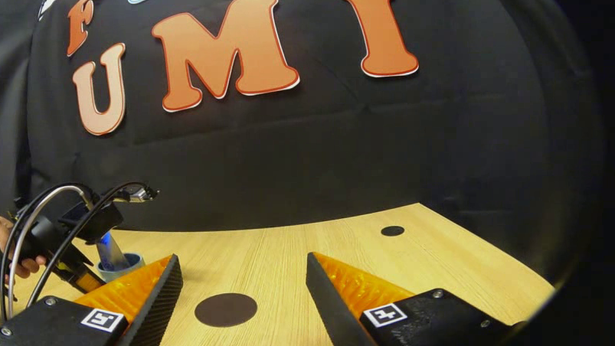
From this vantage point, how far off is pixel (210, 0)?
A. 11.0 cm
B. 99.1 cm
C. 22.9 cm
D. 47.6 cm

D

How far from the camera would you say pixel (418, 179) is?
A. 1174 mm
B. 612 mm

B

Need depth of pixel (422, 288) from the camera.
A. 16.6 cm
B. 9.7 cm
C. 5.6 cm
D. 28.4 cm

D

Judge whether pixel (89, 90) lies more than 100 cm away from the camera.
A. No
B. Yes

A

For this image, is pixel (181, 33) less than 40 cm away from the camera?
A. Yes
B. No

B

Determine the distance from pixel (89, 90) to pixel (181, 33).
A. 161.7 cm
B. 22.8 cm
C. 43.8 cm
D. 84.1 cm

C

